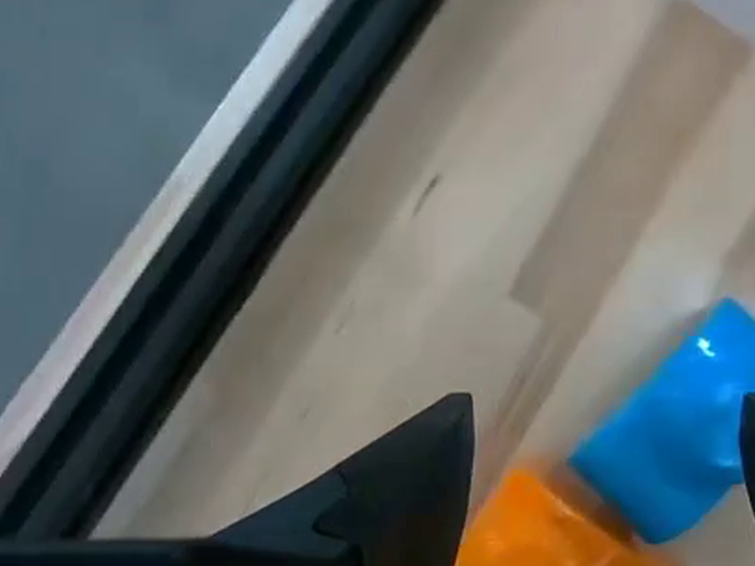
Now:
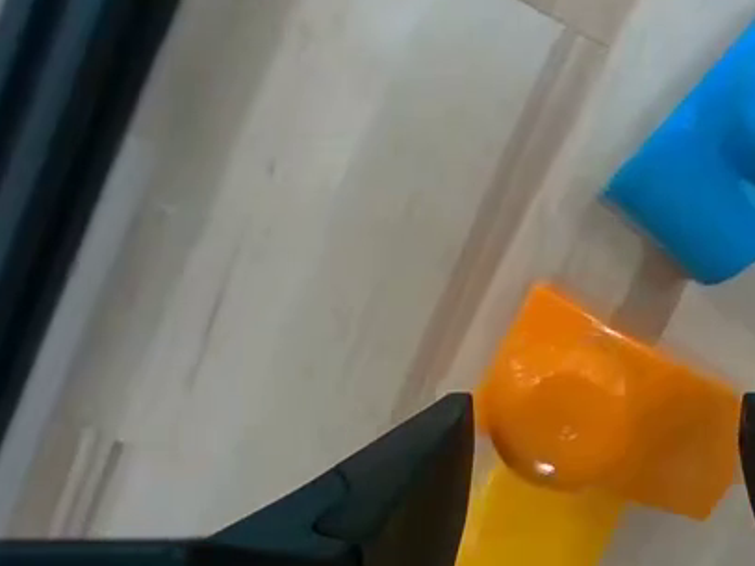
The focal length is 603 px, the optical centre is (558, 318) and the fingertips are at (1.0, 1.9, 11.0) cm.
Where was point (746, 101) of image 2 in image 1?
[675, 409]
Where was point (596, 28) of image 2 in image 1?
[570, 323]
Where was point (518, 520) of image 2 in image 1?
out of view
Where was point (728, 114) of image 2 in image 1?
[658, 422]
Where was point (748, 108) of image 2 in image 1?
[675, 415]
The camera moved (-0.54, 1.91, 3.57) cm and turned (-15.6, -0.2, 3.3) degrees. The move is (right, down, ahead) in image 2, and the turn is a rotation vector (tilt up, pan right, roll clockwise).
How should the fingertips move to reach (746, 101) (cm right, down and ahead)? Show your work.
Same point in image 1: (675, 409)
Lens distortion: small
Corrected for the turn = (675, 409) rotated by (15.6, 0.2, -3.3) degrees = (677, 237)
Disparity in y = 237 - 101 = 136 px
Pixels from centre = 237 - 318 = -81 px
Depth = (focal length * move down - pixels from centre * move ahead) / disparity = (603 * 1.91 - (-81) * 3.57) / 136 = (1151.73 - (-289.17)) / 136 = 1440.9 / 136 = 10.6 cm
Right of the camera = (x - centre x) * depth / focal length = (746 - 558) * 10.6 / 603 = 3.3 cm
Down from the camera = (y - centre y) * depth / focal length = (101 - 318) * 10.6 / 603 = -3.8 cm
From the fingertips = (right, down, depth) - fingertips = (3.3, -3.8, 10.6) - (1.0, 1.9, 11.0) = (2.3, -5.7, -0.4) cm
Would closing now pinch that exact spot? no
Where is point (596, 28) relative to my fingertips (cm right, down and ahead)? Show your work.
Same point in image 1: (570, 323)
Lens distortion: small
Corrected for the turn = (570, 323) rotated by (15.6, 0.2, -3.3) degrees = (568, 154)
Disparity in y = 154 - 28 = 126 px
Pixels from centre = 154 - 318 = -164 px
Depth = (focal length * move down - pixels from centre * move ahead) / disparity = (603 * 1.91 - (-164) * 3.57) / 126 = (1151.73 - (-585.48)) / 126 = 1737.21 / 126 = 13.8 cm
Right of the camera = (x - centre x) * depth / focal length = (596 - 558) * 13.8 / 603 = 0.9 cm
Down from the camera = (y - centre y) * depth / focal length = (28 - 318) * 13.8 / 603 = -6.6 cm
From the fingertips = (right, down, depth) - fingertips = (0.9, -6.6, 13.8) - (1.0, 1.9, 11.0) = (-0.1, -8.5, 2.8) cm
Would closing now pinch that exact spot? no
